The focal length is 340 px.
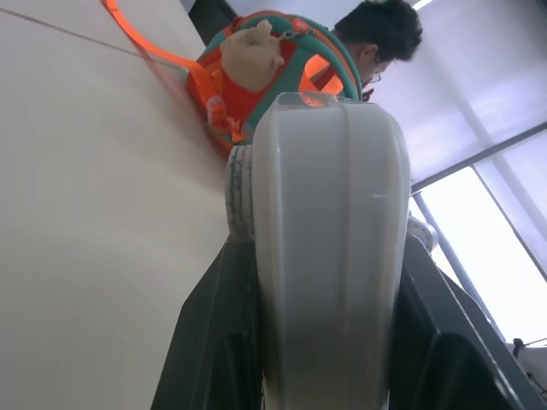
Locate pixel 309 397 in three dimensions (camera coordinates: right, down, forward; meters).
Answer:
(0.007, 0.037, 0.065)

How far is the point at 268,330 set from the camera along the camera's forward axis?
61 mm

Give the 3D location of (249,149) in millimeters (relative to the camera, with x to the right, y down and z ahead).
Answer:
(-5, -12, 71)

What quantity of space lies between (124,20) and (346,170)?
385mm

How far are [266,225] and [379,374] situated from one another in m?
0.034

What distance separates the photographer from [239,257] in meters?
0.067

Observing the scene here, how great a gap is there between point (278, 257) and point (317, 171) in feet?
0.053

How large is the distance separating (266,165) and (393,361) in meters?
0.042

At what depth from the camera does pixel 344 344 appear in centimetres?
6.0

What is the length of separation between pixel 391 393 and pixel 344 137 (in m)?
0.047

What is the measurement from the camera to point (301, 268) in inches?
2.27

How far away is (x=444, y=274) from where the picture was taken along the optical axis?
0.062 metres

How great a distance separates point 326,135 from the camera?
58mm

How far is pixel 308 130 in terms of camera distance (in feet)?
0.192

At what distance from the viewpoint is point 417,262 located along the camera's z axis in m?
0.065

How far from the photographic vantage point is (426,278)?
6.0 centimetres

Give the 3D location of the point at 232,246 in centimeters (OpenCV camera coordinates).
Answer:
(-0.9, 0.9, 7.1)

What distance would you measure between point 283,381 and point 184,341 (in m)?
0.022
